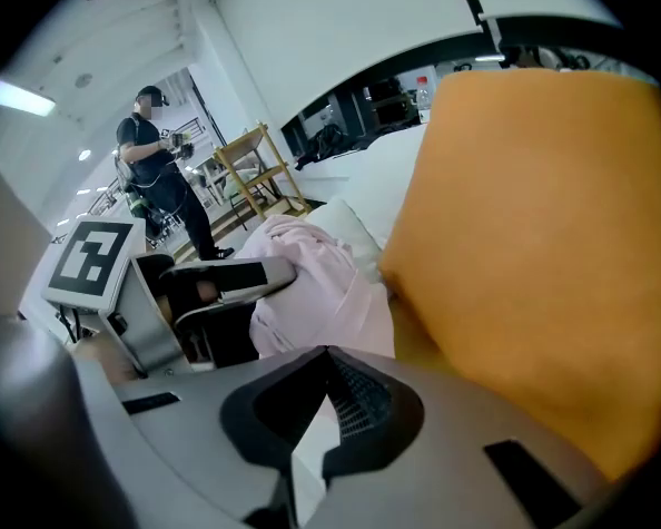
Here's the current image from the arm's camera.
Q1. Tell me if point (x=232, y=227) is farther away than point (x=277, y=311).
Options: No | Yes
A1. Yes

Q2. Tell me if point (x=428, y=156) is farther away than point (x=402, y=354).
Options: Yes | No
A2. No

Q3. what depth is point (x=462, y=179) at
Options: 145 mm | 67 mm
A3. 145 mm

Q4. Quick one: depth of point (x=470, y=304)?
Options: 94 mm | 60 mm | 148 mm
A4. 148 mm

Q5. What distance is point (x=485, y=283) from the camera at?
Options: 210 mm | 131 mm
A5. 131 mm

